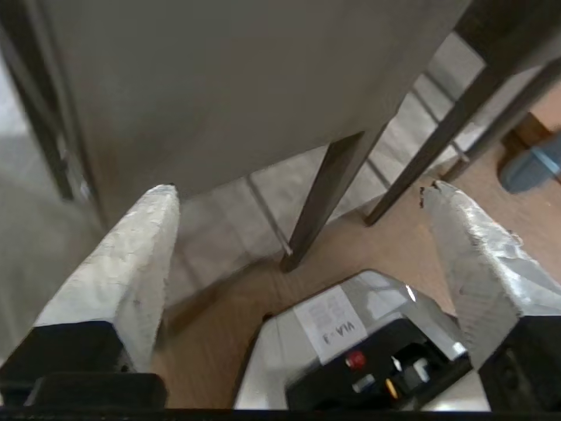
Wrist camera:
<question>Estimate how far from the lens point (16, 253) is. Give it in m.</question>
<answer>About 0.778 m.</answer>
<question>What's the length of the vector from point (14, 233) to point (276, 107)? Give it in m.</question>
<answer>About 0.762 m.</answer>
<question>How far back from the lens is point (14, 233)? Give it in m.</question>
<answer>About 0.797 m.</answer>
